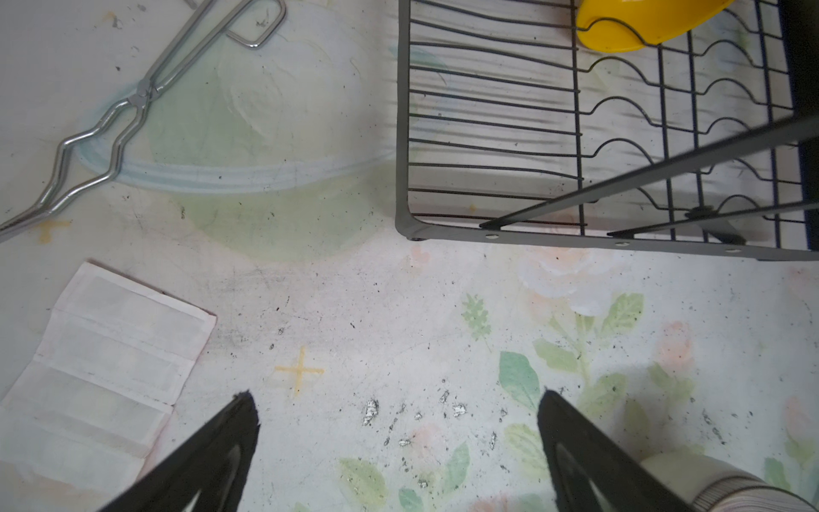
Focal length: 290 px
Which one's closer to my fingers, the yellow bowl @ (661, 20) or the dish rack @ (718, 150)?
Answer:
dish rack
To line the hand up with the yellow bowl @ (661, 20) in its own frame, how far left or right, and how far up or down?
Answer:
right: 23.1 cm, up: 14.0 cm
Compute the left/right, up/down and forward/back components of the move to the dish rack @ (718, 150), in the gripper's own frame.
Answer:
right: 7.8 cm, up: 7.6 cm, forward: 1.0 cm
